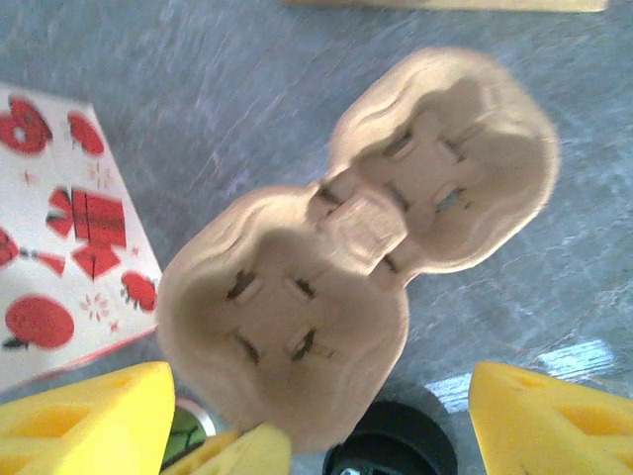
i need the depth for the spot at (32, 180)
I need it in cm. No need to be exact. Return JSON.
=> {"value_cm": 27}
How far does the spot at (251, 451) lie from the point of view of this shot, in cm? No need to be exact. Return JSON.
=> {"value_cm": 14}
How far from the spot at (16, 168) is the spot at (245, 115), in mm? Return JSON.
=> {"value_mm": 165}
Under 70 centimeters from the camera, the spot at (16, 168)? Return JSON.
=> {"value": true}
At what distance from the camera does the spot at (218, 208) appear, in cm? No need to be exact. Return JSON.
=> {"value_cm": 32}
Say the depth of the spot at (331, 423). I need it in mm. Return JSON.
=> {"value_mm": 165}
